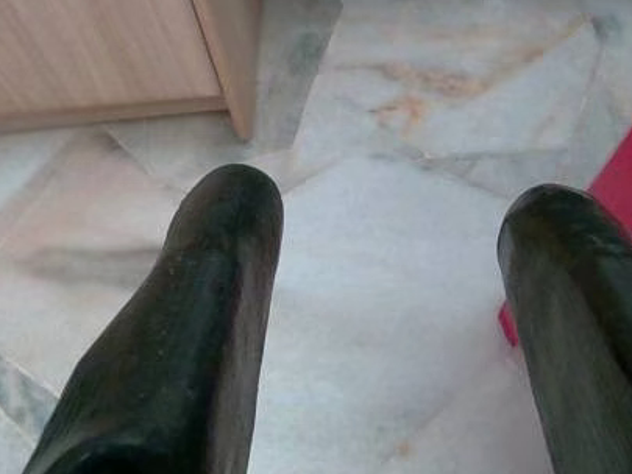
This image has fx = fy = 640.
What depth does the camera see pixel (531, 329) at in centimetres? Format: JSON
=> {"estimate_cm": 9.4}
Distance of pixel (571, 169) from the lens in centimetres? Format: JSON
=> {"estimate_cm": 76.6}
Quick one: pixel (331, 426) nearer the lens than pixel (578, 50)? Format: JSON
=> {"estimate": true}
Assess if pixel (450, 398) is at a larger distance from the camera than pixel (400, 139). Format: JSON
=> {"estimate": false}
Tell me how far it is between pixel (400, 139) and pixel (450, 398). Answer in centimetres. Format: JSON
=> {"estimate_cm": 33.8}
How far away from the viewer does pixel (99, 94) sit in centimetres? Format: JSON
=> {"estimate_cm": 75.7}
